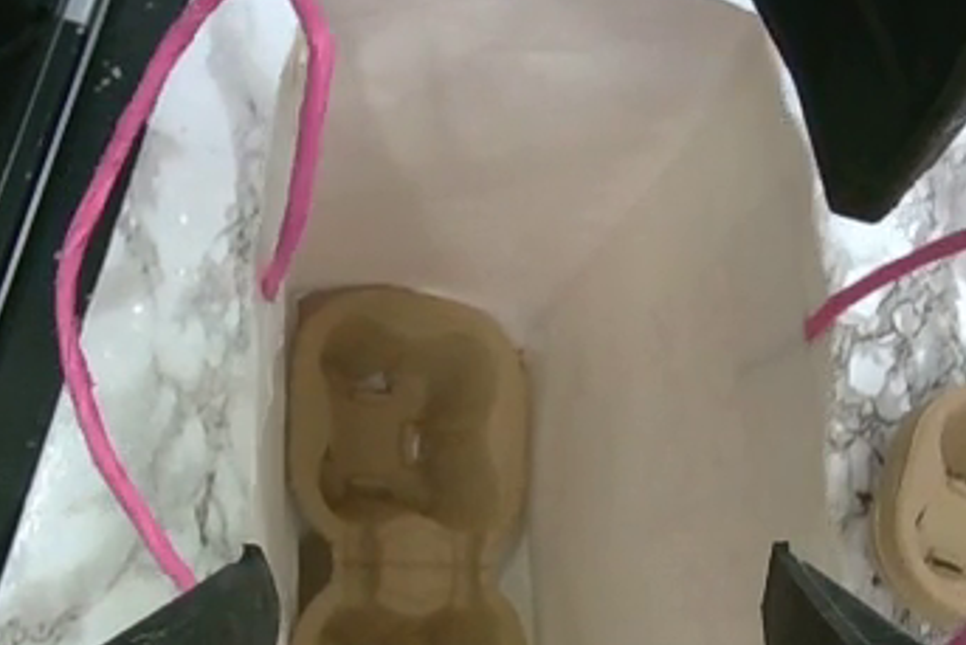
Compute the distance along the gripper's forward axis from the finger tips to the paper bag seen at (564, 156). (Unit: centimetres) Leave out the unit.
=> 19.1
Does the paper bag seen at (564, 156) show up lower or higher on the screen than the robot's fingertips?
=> Higher.
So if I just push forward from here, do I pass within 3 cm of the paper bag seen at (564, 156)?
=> Nope.
